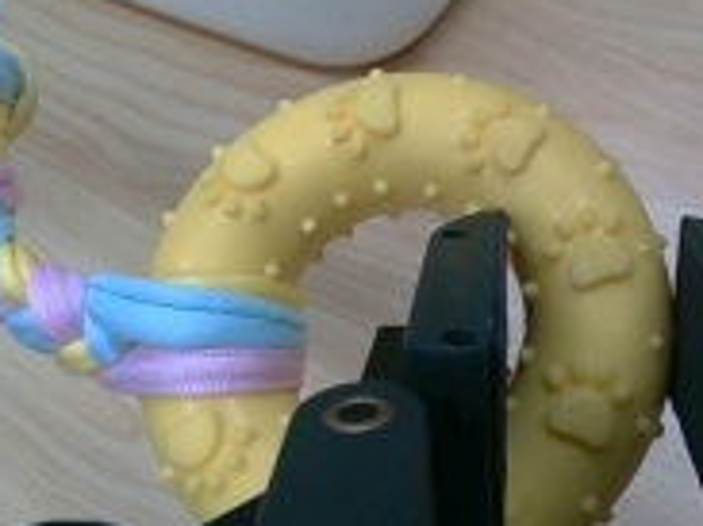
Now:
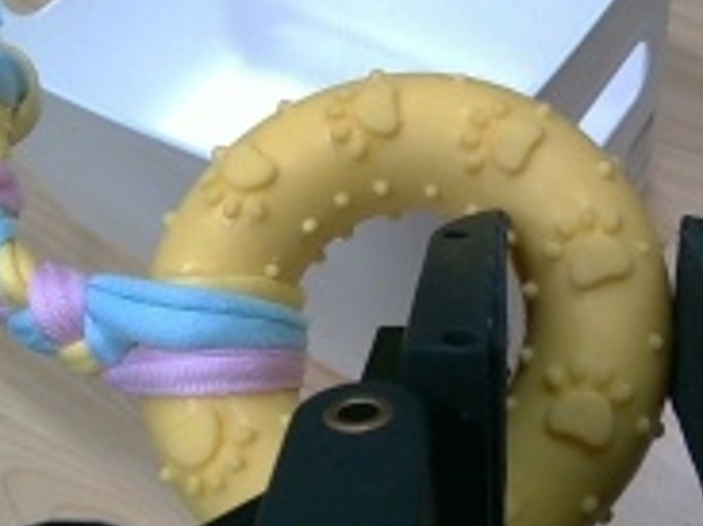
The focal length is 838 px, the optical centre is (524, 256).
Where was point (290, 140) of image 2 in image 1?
moved
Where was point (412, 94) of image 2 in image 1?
moved
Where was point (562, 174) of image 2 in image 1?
moved
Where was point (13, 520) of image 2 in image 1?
out of view
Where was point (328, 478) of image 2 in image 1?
on the gripper
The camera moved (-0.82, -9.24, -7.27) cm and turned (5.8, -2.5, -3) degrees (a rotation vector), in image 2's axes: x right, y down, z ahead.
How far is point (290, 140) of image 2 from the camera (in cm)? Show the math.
Same point in image 1: it moved, so can't triangulate
Depth: about 10.5 cm
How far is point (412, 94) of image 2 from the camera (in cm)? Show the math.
Same point in image 1: it moved, so can't triangulate
Depth: about 10.6 cm
